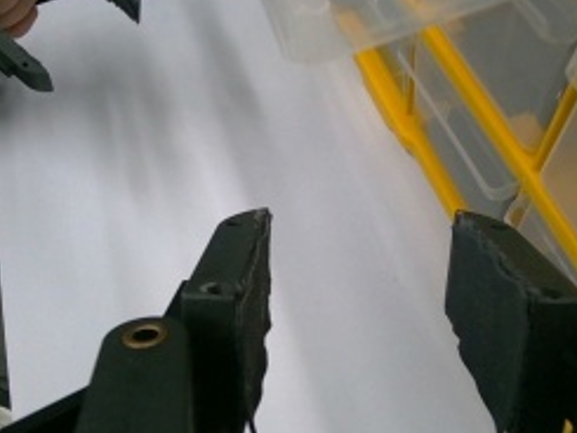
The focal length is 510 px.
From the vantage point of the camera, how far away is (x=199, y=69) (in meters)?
0.449

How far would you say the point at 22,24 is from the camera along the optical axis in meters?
0.381

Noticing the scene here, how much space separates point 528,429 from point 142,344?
2.23 inches

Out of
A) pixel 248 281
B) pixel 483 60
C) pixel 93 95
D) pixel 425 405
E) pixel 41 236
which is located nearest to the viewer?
pixel 248 281

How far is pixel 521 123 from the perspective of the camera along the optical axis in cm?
22.2

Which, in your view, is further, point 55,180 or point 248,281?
point 55,180

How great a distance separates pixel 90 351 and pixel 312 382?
0.146m

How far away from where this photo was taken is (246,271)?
0.079 metres

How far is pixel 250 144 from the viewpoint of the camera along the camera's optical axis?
1.327 ft

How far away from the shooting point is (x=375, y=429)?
0.293m

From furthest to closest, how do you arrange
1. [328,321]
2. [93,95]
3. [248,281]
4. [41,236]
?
1. [93,95]
2. [41,236]
3. [328,321]
4. [248,281]

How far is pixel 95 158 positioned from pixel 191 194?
0.299ft

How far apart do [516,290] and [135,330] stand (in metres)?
0.054

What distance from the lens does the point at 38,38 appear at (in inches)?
19.28

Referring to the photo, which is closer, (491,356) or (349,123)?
(491,356)

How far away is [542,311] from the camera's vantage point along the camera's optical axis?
0.069 m

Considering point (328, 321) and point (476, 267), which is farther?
point (328, 321)

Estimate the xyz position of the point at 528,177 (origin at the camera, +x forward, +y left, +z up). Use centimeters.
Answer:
(22.4, -10.8, 1.7)

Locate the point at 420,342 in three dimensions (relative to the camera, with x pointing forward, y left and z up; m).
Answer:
(0.312, -0.081, -0.078)

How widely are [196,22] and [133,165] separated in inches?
6.35

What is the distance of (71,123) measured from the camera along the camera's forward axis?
1.432ft

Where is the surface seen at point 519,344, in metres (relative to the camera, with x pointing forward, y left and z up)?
(0.072, -0.033, -0.018)

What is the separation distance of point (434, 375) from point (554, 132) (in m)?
0.166
